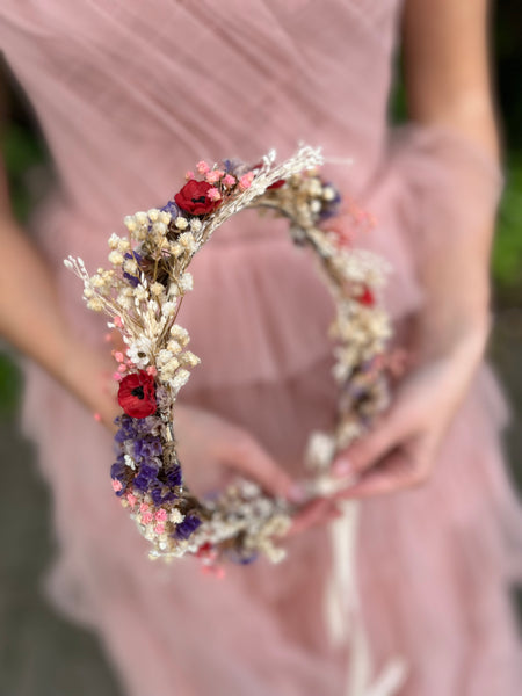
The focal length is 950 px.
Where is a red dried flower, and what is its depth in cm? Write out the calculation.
Pixel: (137, 394)
Edge pixels: (136, 372), (139, 417)
Size in pixels = √((139 - 136)² + (417 - 372)²) = 45 px
Actual size ≈ 2.1 cm
Distance from the camera = focal length · actual size / size in pixels = 950 · 2.1 / 45 = 44.3 cm
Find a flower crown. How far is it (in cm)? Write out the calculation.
Pixel: (169, 355)
Edge pixels: (190, 553), (263, 157)
Size in pixels = √((263 - 190)² + (553 - 157)²) = 403 px
Actual size ≈ 20.0 cm
Distance from the camera = focal length · actual size / size in pixels = 950 · 20.0 / 403 = 47.1 cm
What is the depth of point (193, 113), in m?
0.57
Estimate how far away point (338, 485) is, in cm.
65.6
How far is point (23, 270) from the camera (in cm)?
62.3
